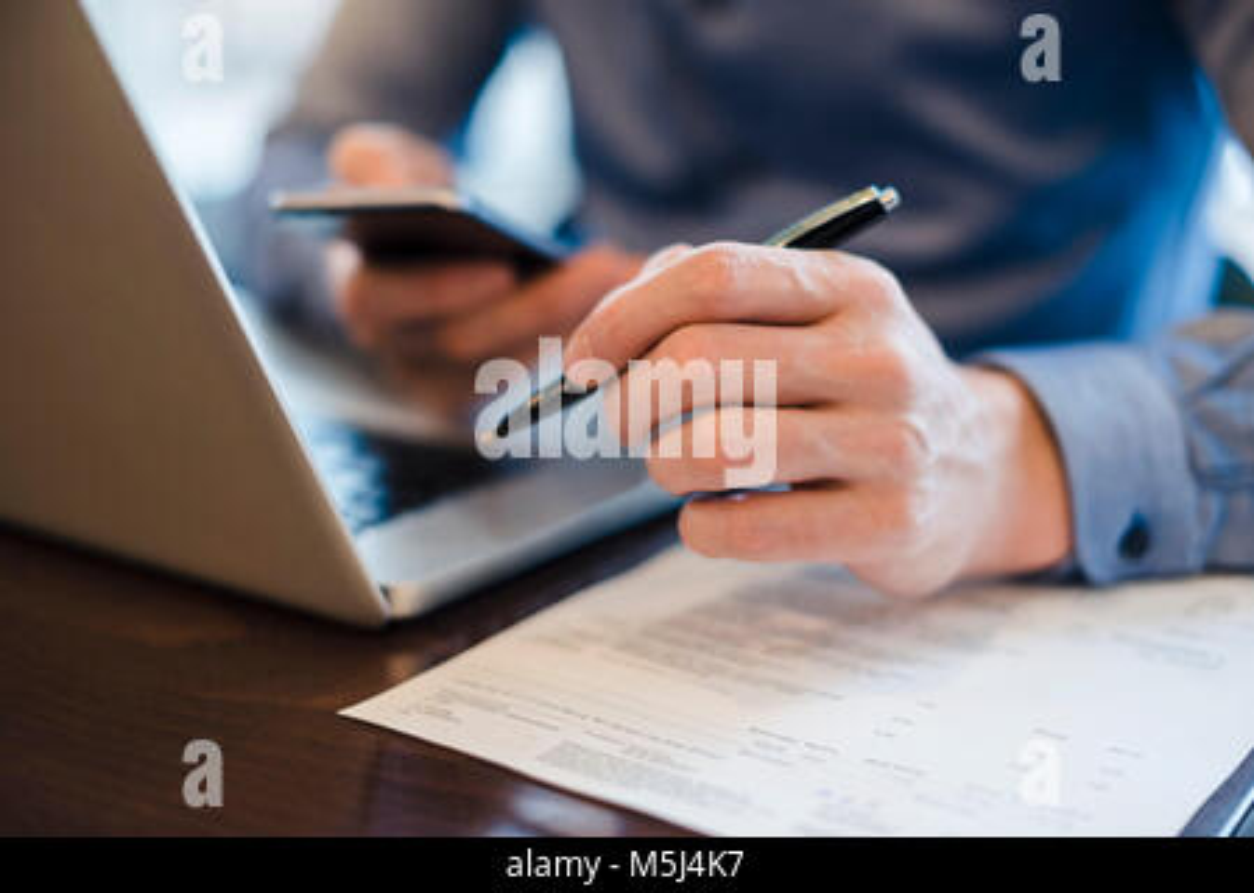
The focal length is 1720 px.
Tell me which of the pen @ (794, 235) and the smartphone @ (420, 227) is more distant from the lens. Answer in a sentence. The smartphone lies farther out.
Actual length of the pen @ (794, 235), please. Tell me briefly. Maybe 14.1 centimetres.
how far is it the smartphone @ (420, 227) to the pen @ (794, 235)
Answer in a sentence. I get 19.2 centimetres.
